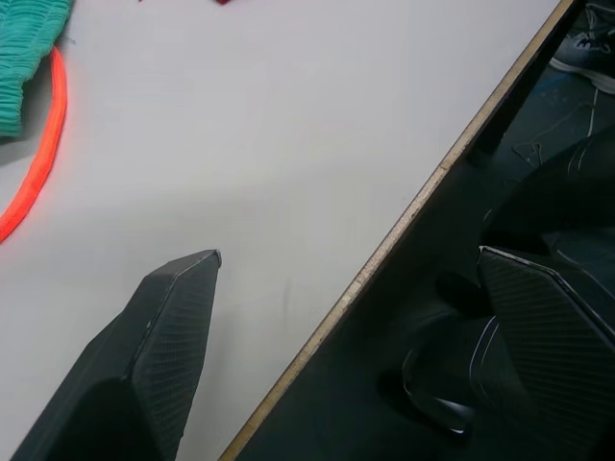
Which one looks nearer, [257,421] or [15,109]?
[257,421]

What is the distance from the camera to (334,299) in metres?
0.120

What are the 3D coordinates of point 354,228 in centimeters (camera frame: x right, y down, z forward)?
(1.6, -0.1, 13.3)

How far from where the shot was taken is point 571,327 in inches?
2.57

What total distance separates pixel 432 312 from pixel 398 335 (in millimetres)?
91

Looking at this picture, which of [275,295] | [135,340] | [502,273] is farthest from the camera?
[275,295]

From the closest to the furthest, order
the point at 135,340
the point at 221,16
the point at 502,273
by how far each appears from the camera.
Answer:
1. the point at 135,340
2. the point at 502,273
3. the point at 221,16

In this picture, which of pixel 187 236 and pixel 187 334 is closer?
pixel 187 334

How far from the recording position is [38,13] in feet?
0.563

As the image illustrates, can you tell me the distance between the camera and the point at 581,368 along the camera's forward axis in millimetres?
62

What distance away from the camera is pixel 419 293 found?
2.657ft

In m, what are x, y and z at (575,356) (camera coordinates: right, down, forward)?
(0.046, 0.022, 0.064)

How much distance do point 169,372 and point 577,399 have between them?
70mm

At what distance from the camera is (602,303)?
2.52 inches

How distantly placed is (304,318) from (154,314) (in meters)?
0.061

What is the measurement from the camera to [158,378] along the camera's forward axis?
61mm

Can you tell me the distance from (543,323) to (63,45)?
0.219 metres

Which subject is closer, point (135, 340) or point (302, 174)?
point (135, 340)

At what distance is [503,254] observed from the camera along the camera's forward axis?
0.089m

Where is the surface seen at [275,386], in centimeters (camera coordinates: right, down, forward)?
(-0.9, 4.4, 10.7)

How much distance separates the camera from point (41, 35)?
16.5 cm

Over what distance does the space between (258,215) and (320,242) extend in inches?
0.95
